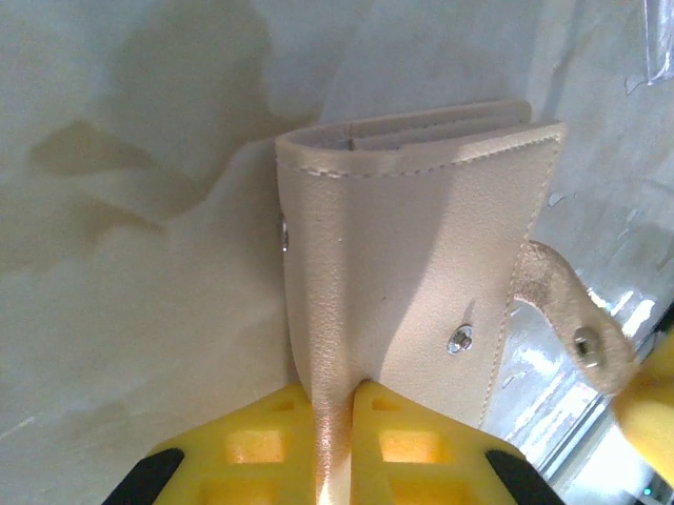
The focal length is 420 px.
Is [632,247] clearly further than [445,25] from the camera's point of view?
Yes

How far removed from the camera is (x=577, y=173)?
0.148m

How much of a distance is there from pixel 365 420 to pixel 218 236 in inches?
1.67

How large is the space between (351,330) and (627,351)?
0.072 m

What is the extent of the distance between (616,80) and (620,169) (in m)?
0.043

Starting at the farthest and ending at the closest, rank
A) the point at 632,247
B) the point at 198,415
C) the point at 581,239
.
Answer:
the point at 632,247 > the point at 581,239 > the point at 198,415

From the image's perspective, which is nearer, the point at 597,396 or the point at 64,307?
the point at 64,307

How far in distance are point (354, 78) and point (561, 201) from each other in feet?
0.346

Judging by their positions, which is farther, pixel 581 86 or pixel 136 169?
pixel 581 86

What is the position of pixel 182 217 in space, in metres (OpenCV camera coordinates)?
(-0.025, -0.007, 0.070)

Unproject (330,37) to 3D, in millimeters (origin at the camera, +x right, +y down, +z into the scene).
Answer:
(0, -39, 74)

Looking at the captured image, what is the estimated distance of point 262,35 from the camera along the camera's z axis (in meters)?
0.067

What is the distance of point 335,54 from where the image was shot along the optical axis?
0.076 metres

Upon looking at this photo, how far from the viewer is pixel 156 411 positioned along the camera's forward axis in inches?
3.17

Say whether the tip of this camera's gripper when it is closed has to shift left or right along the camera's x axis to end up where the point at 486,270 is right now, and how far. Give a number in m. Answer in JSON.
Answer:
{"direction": "right", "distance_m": 0.037}

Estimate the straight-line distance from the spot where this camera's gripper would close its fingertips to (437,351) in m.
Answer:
0.029

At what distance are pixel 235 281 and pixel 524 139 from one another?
0.067m

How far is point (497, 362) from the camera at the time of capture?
126 mm

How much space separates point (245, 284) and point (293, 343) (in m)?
0.015

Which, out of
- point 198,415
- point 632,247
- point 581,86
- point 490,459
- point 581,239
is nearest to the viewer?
point 490,459

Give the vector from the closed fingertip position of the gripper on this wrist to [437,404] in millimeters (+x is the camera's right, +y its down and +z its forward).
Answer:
(29, 6, 19)

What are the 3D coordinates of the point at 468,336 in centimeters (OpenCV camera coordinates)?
(3.6, 2.1, 10.7)

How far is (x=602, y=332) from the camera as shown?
0.328 feet

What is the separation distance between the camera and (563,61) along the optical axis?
11.8 cm

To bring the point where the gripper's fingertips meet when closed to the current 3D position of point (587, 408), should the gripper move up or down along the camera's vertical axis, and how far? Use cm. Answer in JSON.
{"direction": "down", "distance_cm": 6.9}

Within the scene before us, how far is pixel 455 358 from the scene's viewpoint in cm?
10.8

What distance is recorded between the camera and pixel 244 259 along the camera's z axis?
8.0 cm
